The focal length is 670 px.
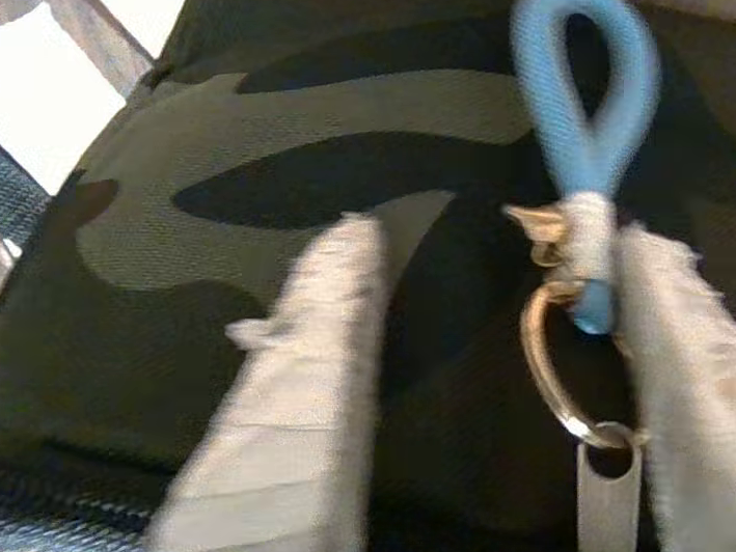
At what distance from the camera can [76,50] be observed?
253 mm

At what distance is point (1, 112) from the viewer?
0.899ft

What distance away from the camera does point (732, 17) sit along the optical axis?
0.612 feet

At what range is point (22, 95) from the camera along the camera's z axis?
268mm

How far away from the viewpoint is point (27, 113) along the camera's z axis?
0.273 m

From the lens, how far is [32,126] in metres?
0.278

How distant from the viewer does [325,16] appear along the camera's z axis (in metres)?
0.199

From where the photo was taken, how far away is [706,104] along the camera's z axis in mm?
177
